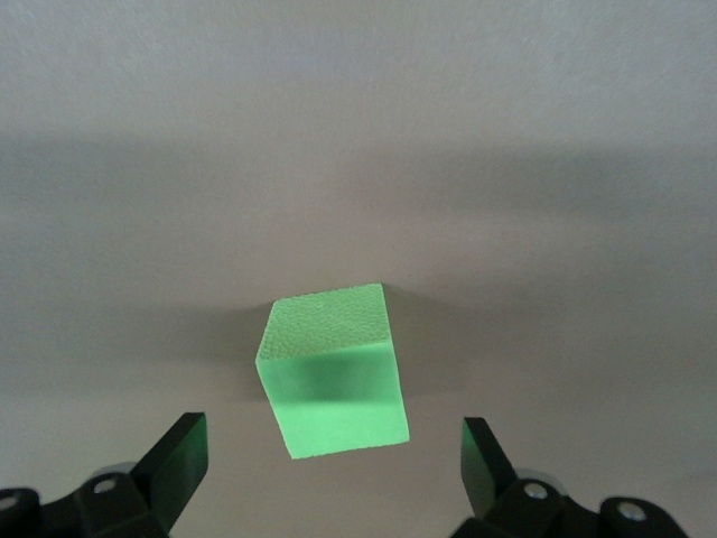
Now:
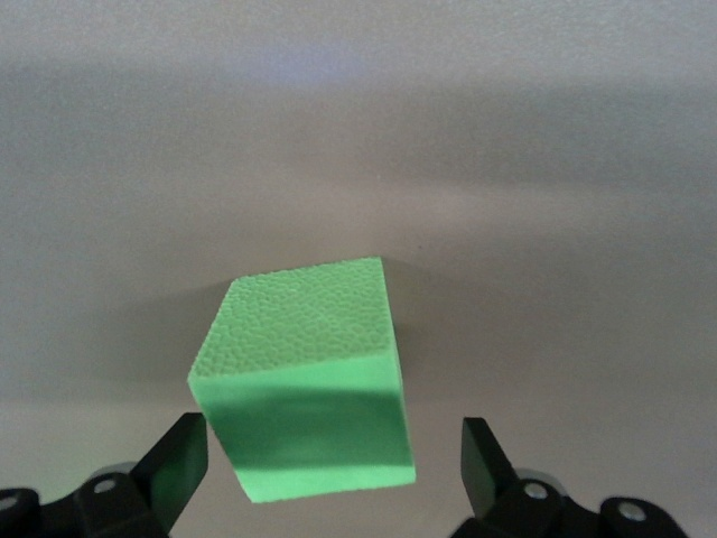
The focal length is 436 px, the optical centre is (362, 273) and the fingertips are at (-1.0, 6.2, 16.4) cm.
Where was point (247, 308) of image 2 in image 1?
[288, 319]
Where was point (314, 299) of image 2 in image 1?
[335, 311]
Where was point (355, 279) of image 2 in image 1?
[364, 298]
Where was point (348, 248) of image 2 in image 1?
[357, 277]
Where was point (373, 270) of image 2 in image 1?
[376, 292]
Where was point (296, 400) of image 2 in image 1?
[326, 375]
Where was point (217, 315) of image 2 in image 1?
[268, 324]
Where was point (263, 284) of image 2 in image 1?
[298, 303]
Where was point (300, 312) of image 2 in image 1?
[327, 319]
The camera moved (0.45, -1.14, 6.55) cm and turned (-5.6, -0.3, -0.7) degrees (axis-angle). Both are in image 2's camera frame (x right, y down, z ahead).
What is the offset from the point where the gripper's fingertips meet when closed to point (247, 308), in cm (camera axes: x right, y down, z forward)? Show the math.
In image 1: (288, 319)
Lens distortion: small
Corrected for the turn = (288, 319) rotated by (5.6, 0.3, 0.7) degrees = (290, 275)
Disparity in x = 290 - 247 = 43 px
Pixels from centre = 290 - 362 = -72 px
Depth = (focal length * move right - pixels from centre * move ahead) / disparity = (436 * 0.45 - (-72) * 6.55) / 43 = (196.2 - (-471.6)) / 43 = 667.8 / 43 = 15.5 cm
Right of the camera = (x - centre x) * depth / focal length = (247 - 362) * 15.5 / 436 = -4.1 cm
Down from the camera = (y - centre y) * depth / focal length = (308 - 273) * 15.5 / 436 = 1.2 cm
From the fingertips = (right, down, depth) - fingertips = (-4.1, 1.2, 15.5) - (-1.0, 6.2, 16.4) = (-3.1, -5.0, -0.9) cm
Would closing now pinch that exact spot? no
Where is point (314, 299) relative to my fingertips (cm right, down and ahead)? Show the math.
In image 1: (335, 311)
Lens distortion: small
Corrected for the turn = (335, 311) rotated by (5.6, 0.3, 0.7) degrees = (337, 268)
Disparity in y = 268 - 299 = -31 px
Pixels from centre = 268 - 273 = -5 px
Depth = (focal length * move down - pixels from centre * move ahead) / disparity = (436 * (-1.14) - (-5) * 6.55) / (-31) = (-497.04 - (-32.75)) / (-31) = -464.29 / (-31) = 15.0 cm
Right of the camera = (x - centre x) * depth / focal length = (314 - 362) * 15.0 / 436 = -1.7 cm
Down from the camera = (y - centre y) * depth / focal length = (299 - 273) * 15.0 / 436 = 0.9 cm
From the fingertips = (right, down, depth) - fingertips = (-1.7, 0.9, 15.0) - (-1.0, 6.2, 16.4) = (-0.7, -5.3, -1.4) cm
Would closing now pinch that exact spot? no
